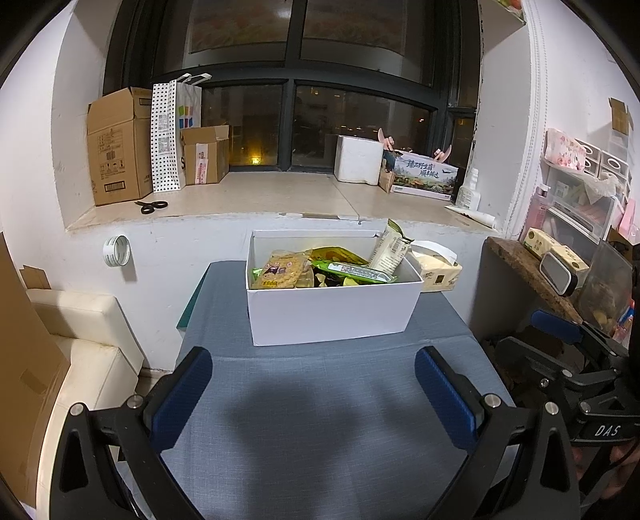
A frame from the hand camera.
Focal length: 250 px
Q1. camera to the spot at pixel x=305, y=326 distance pls
Measure in centimetres.
A1. 38.2 cm

Q2. distance from camera to the spot at pixel x=201, y=253? Measure in centimetres.
A2. 58.3 cm

Q3. From this vantage point, how far off is the spot at pixel x=447, y=130? Measure in centimetres.
A3. 88.9 cm

Q4. Work out which of the spot at pixel x=527, y=265 and the spot at pixel x=213, y=475 is closer to the camera.
A4. the spot at pixel x=213, y=475

